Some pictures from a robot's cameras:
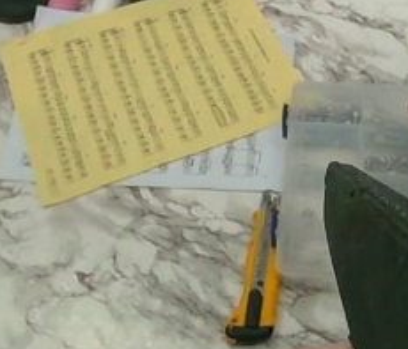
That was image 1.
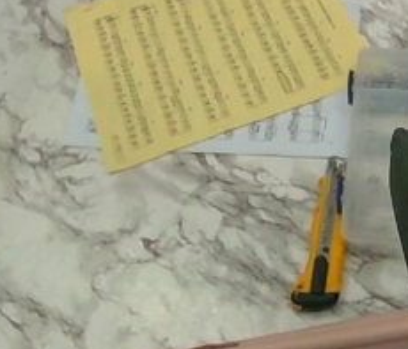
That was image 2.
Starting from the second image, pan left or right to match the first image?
Right
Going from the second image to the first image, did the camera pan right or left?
Right
